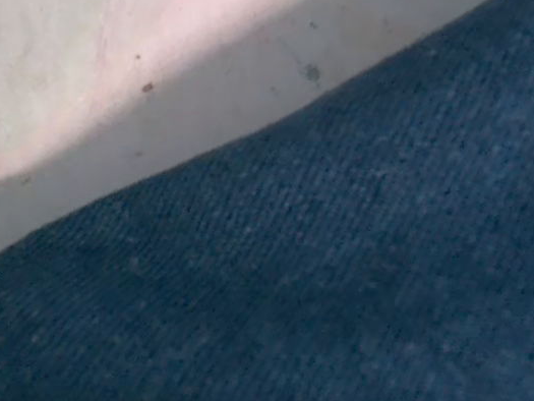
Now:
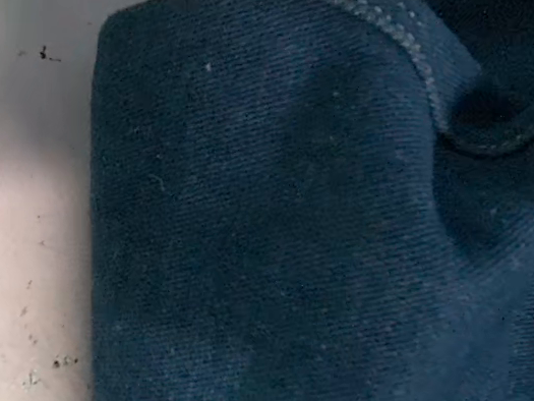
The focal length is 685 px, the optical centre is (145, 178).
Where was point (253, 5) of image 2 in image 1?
moved
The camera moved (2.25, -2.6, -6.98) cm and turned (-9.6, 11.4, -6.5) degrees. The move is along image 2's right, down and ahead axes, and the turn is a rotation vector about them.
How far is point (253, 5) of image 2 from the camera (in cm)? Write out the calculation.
Match in image 1: it moved, so can't triangulate
Depth by eye ≈ 14.1 cm
